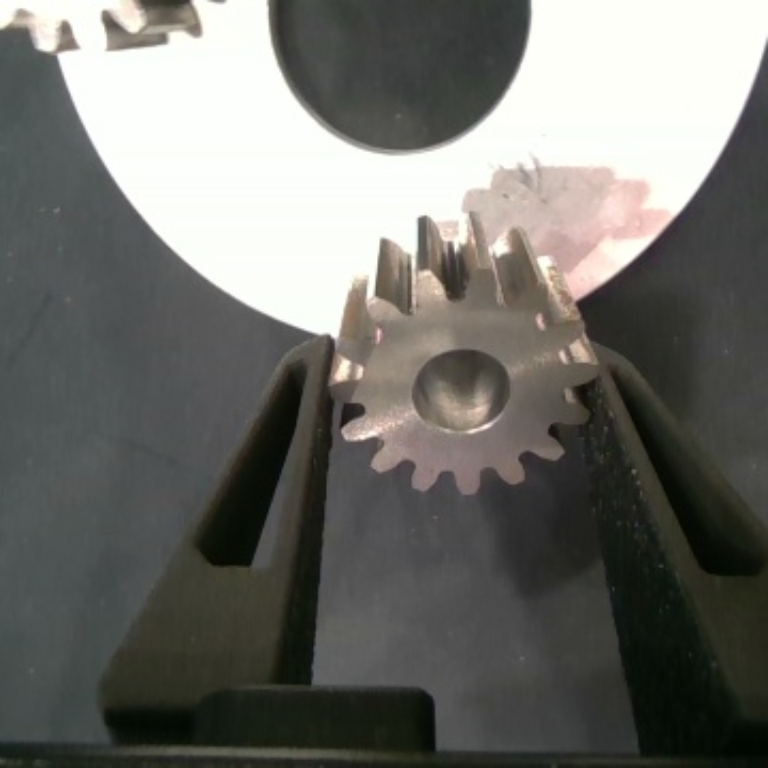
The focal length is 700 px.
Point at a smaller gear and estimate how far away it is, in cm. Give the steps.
Location: (464, 395)
Edge pixels: (343, 332), (590, 381)
Apparent size = √((590 - 343)² + (381 - 332)²) = 252 px
Real size ≈ 3.9 cm
Depth = focal length · real size / apparent size = 700 · 3.9 / 252 = 10.8 cm
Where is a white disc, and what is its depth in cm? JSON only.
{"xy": [203, 173], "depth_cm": 14.6}
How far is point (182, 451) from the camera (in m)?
0.190
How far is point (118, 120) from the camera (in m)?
0.142
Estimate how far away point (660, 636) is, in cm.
8.2
